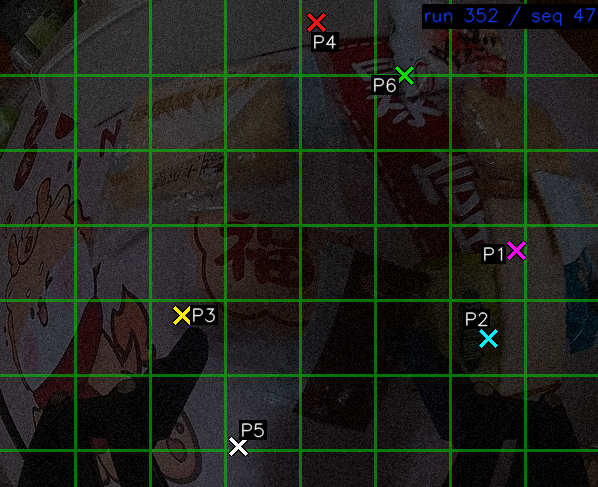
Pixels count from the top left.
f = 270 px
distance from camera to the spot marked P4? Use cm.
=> 15.0
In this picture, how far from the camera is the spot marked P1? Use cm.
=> 11.2
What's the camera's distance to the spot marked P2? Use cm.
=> 10.0
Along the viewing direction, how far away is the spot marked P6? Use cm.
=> 13.3
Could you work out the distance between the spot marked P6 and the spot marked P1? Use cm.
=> 11.9
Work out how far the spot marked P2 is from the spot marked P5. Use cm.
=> 13.8
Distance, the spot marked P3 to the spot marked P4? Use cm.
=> 21.2
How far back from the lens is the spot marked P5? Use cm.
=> 11.2
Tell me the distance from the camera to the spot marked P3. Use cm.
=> 13.1
